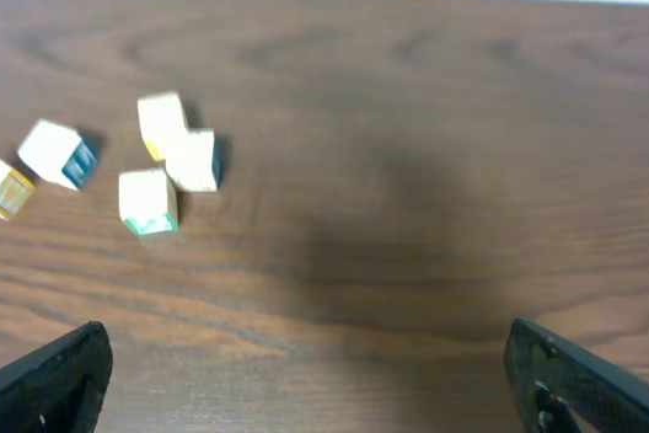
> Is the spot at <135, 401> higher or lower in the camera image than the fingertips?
lower
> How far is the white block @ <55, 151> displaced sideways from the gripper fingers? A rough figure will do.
17 centimetres left
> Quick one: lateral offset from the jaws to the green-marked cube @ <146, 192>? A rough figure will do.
10 centimetres left
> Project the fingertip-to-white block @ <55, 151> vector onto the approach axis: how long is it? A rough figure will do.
19 centimetres
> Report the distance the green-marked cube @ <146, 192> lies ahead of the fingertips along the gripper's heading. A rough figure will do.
16 centimetres
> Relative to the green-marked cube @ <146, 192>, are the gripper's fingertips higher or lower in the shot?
lower
